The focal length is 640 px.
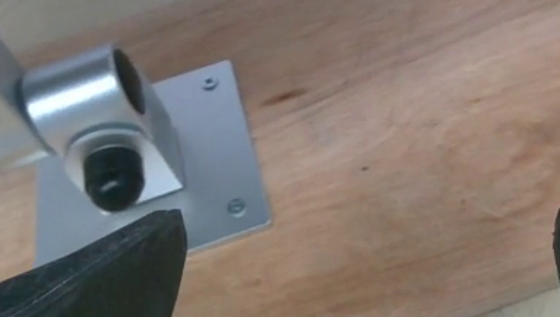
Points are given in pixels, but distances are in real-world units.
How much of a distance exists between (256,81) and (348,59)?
0.154 feet

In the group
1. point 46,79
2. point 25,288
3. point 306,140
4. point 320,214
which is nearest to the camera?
point 25,288

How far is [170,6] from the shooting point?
367 millimetres

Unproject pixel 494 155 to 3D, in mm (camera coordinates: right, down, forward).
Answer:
(92, -1, 262)

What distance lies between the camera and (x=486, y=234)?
0.803 feet

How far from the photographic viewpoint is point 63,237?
0.943 feet

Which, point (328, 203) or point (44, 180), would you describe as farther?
point (44, 180)

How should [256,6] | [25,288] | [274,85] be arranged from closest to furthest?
[25,288] → [274,85] → [256,6]

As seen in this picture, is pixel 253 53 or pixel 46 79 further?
pixel 253 53

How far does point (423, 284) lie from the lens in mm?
240

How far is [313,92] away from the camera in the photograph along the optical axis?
305 millimetres

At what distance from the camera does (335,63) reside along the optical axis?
313 millimetres

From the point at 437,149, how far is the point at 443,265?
54 mm

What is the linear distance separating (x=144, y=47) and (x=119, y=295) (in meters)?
0.254

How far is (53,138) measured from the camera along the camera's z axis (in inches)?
9.66

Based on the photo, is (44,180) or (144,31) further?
(144,31)

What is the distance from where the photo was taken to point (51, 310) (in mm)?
94

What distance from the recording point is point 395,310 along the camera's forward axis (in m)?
0.238

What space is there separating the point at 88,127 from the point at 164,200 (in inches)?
2.07

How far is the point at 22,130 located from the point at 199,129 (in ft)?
0.269

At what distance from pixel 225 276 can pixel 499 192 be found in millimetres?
116

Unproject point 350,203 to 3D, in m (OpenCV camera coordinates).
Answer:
(0.030, 0.019, 0.267)

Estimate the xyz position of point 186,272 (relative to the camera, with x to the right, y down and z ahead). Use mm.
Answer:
(-36, 46, 268)
